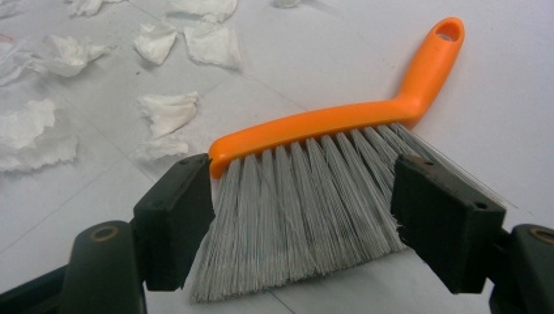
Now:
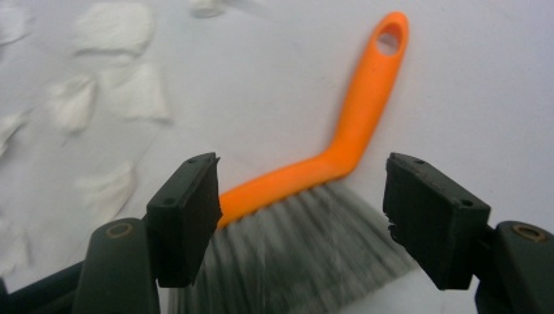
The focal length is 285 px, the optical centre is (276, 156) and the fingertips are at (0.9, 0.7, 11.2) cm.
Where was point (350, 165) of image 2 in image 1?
[417, 114]
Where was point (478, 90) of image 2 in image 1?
[534, 87]
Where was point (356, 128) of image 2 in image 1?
[421, 87]
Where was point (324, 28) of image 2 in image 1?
[386, 26]
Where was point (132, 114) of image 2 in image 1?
[206, 60]
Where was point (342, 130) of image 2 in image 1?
[409, 85]
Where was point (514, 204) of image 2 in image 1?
out of view
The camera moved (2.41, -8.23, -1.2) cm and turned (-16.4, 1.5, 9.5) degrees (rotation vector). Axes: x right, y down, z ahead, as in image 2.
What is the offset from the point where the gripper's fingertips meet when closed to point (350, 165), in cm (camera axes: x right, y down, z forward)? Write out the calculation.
Match in image 1: (417, 114)
Lens distortion: small
Without the rotation = (417, 114) rotated by (16.4, -1.5, -9.5) degrees = (405, 1)
Disparity in y = 1 − 165 = -164 px
Pixels from centre = 1 − 156 = -155 px
Depth = (focal length × move down − pixels from centre × move ahead) / disparity = (285 × (-8.23) − (-155) × (-1.2)) / (-164) = (-2345.55 − 186) / (-164) = -2531.55 / (-164) = 15.4 cm
Right of the camera = (x − centre x) × depth / focal length = (350 − 276) × 15.4 / 285 = 4.0 cm
Down from the camera = (y − centre y) × depth / focal length = (165 − 156) × 15.4 / 285 = 0.5 cm
Offset = (right, down, depth) − fingertips = (4.0, 0.5, 15.4) − (0.9, 0.7, 11.2) = (3.1, -0.2, 4.2) cm
Between the fingers? no
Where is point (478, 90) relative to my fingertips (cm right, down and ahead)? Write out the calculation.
Match in image 1: (534, 87)
Lens distortion: small
Without the rotation = (534, 87) rotated by (16.4, -1.5, -9.5) degrees = (533, -54)
Disparity in y = -54 − 90 = -144 px
Pixels from centre = -54 − 156 = -210 px
Depth = (focal length × move down − pixels from centre × move ahead) / disparity = (285 × (-8.23) − (-210) × (-1.2)) / (-144) = (-2345.55 − 252) / (-144) = -2597.55 / (-144) = 18.0 cm
Right of the camera ≈ 12.9 cm
Down from the camera ≈ -4.2 cm
Offset = (right, down, depth) − fingertips = (12.9, -4.2, 18.0) − (0.9, 0.7, 11.2) = (12.0, -4.9, 6.8) cm
Between the fingers? no
